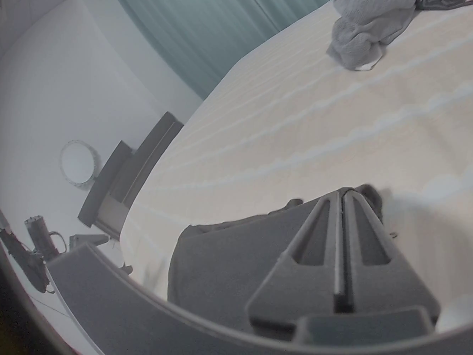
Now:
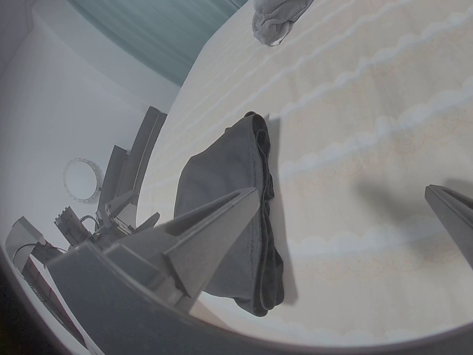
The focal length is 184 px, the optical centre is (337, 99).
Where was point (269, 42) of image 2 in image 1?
[355, 64]
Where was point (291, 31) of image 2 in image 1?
[387, 55]
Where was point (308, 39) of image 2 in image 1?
[435, 68]
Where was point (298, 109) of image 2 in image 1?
out of view
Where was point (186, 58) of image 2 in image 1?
[215, 71]
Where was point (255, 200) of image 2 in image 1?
moved
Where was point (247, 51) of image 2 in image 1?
[308, 73]
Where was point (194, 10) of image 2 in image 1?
[233, 25]
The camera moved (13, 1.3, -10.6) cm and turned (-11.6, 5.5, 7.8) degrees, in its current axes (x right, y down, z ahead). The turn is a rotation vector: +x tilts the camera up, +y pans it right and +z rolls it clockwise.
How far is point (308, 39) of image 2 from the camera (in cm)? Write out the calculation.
Same point in image 1: (435, 68)
Lens distortion: too large to triangulate
Depth by eye ≈ 29.2 cm
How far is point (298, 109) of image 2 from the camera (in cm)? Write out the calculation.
Same point in image 1: out of view, so can't triangulate
Depth by eye ≈ 21.7 cm
